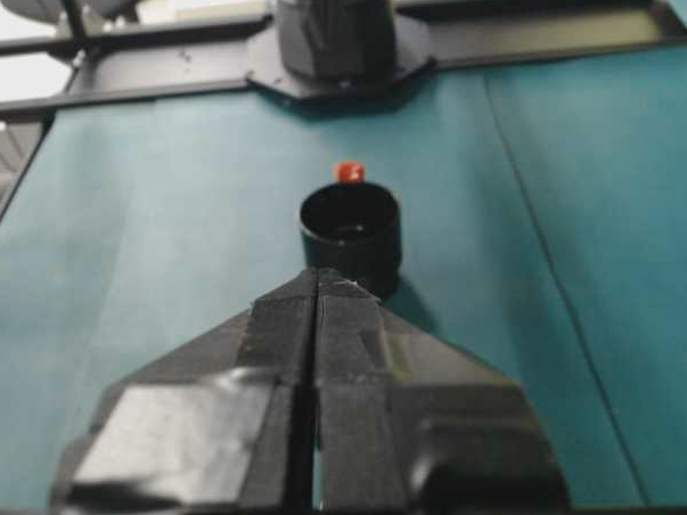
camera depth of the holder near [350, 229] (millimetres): 552
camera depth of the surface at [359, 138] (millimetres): 710
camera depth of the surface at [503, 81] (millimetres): 781
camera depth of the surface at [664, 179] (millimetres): 610
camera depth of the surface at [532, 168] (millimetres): 641
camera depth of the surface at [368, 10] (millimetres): 744
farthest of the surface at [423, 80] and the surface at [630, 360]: surface at [423, 80]
